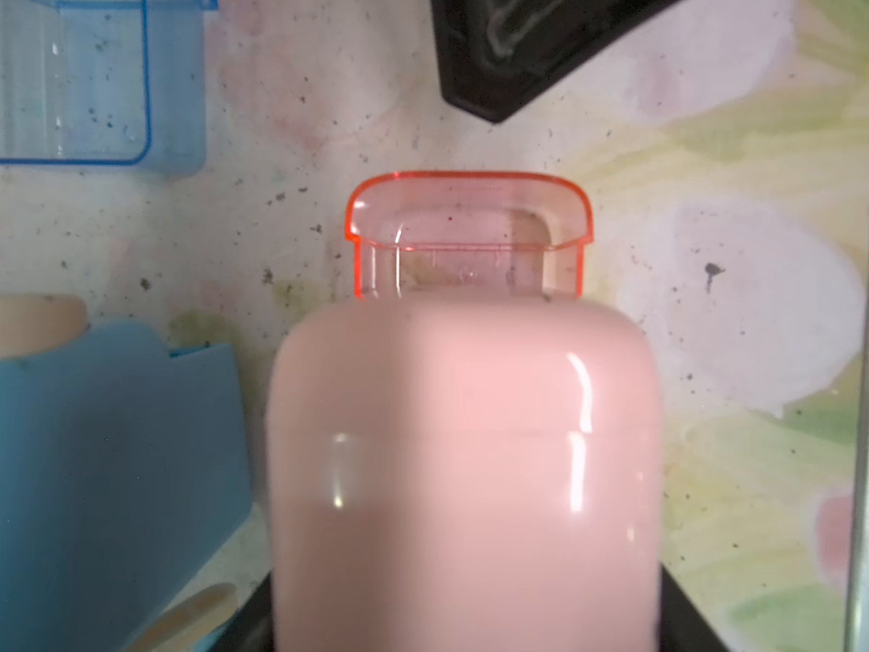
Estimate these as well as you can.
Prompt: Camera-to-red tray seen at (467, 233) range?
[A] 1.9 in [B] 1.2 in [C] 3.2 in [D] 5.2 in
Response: D

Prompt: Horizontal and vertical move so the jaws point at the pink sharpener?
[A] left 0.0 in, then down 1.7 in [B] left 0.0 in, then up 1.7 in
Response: B

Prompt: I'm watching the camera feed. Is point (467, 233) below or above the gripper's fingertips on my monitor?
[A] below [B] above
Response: B

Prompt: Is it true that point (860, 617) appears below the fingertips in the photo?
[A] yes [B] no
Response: A

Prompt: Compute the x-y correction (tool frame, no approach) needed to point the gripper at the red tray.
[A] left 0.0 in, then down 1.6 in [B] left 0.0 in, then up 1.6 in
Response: B

